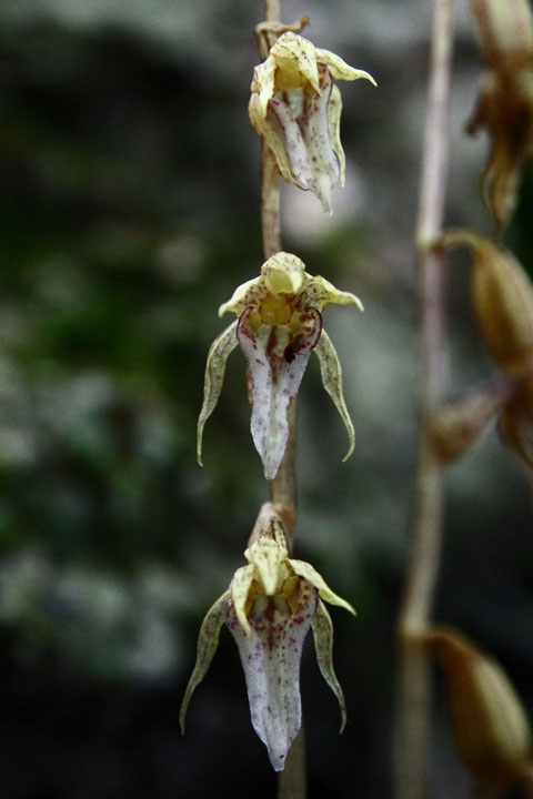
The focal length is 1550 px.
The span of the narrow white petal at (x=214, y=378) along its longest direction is 1.1 centimeters.
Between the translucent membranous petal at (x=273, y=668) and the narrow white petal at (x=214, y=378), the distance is 2.3 centimeters.
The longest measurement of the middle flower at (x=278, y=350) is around 1.8 centimeters.
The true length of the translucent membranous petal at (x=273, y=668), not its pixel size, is 1.3 centimeters.
